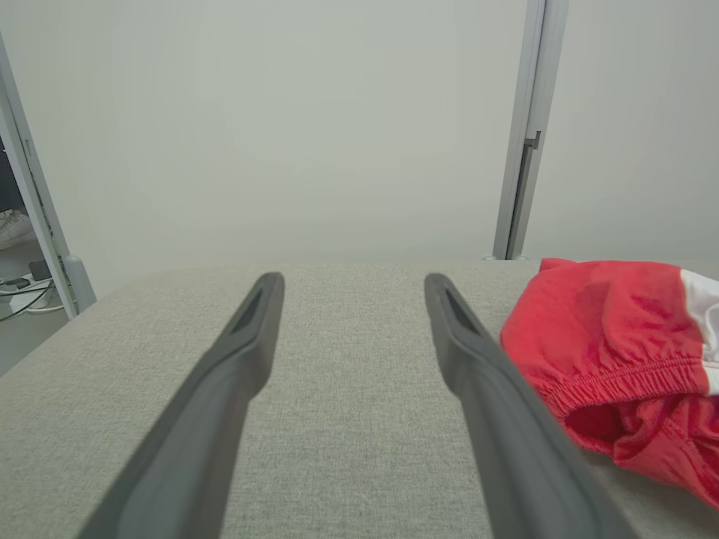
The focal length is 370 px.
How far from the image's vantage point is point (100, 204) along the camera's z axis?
80.7 centimetres

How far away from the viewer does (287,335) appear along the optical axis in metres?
0.348

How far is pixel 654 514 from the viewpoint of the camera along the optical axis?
0.196 meters

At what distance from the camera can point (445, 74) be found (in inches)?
25.63

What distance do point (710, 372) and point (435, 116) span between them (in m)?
0.609

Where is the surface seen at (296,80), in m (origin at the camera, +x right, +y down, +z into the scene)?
(-0.116, -0.353, 0.670)

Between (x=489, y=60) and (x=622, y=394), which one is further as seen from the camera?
(x=489, y=60)

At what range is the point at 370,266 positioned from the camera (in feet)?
1.602

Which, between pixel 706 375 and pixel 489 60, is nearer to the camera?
pixel 706 375

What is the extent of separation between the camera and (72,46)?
25.99 inches

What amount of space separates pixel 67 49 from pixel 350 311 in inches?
30.23

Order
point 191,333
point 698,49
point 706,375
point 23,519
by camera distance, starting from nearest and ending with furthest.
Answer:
point 706,375
point 23,519
point 191,333
point 698,49

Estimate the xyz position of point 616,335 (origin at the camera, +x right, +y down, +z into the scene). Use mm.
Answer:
(157, 41, 219)

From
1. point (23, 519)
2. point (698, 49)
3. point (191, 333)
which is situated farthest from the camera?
point (698, 49)

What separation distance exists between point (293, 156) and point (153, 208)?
0.343 m

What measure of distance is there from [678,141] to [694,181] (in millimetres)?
98

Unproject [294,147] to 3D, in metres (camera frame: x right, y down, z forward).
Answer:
(-0.129, -0.245, 0.725)

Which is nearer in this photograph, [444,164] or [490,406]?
[490,406]

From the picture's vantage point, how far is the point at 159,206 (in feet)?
2.624

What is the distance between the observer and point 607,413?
21.3 cm

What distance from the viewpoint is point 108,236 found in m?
0.842

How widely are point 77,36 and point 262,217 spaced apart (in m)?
0.476

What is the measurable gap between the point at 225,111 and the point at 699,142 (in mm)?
928
